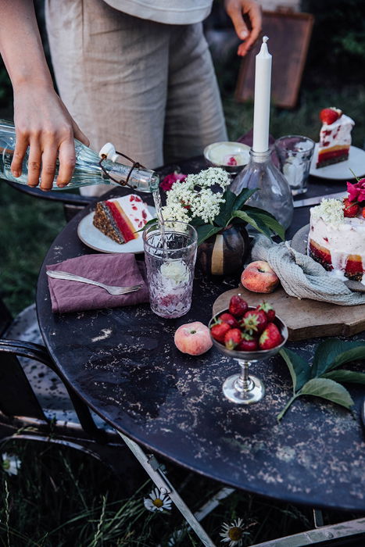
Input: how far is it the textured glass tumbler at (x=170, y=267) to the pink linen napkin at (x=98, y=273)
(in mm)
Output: Approximately 149 millimeters.
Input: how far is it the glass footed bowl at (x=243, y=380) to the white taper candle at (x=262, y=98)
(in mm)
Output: Approximately 449 millimeters.
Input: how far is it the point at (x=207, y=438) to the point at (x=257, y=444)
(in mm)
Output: Approximately 64 millimeters.
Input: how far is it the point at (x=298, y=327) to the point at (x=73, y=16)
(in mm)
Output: Approximately 814 millimeters.
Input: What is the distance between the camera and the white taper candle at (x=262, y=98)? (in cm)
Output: About 132.6 centimeters.
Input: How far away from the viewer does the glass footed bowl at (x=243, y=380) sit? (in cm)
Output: It's 115.3 centimeters away.
